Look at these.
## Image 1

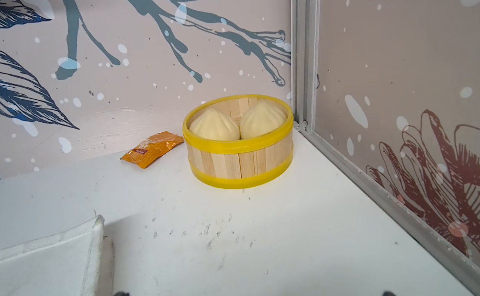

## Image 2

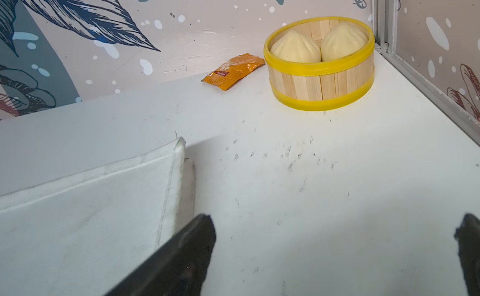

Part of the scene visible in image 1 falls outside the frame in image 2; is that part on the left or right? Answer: right
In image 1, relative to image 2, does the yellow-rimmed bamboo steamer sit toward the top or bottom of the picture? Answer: bottom
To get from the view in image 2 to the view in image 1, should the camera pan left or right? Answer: right
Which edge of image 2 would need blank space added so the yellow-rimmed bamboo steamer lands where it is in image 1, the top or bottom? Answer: top
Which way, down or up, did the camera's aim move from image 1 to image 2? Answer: down
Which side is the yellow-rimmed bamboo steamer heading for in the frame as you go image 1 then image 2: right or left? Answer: right
